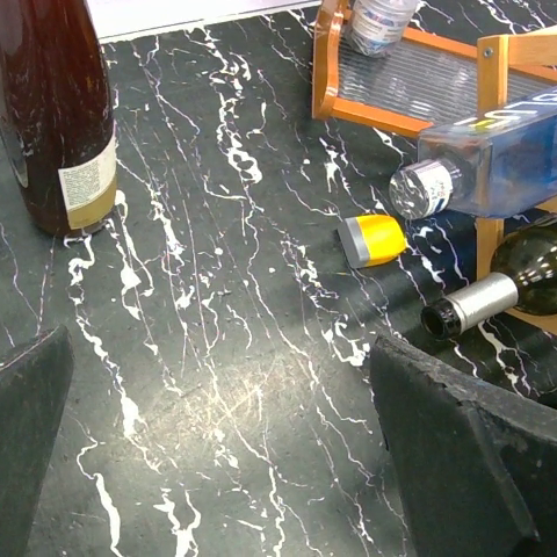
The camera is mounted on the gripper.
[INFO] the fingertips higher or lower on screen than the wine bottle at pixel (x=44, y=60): lower
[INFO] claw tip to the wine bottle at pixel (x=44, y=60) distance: 7.8 inches
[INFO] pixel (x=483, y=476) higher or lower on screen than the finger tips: lower
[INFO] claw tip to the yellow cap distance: 12.8 inches
